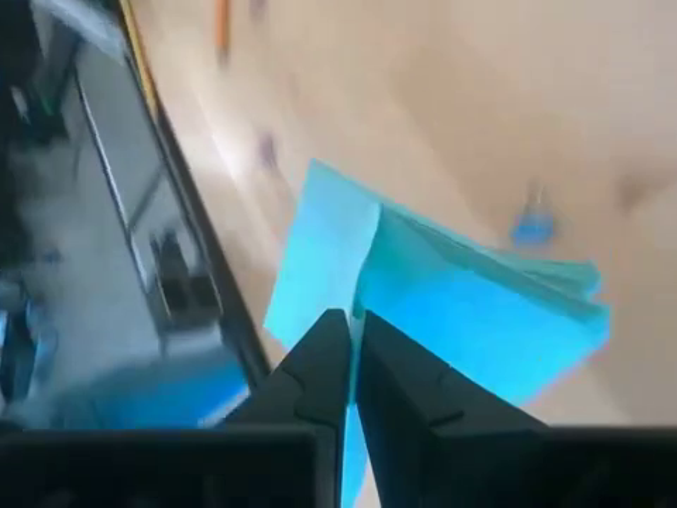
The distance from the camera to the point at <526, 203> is 201mm.
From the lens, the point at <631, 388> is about 176mm away.
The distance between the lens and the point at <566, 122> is 190mm.
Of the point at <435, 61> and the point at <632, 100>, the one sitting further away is the point at <435, 61>.
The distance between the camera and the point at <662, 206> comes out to 169mm.
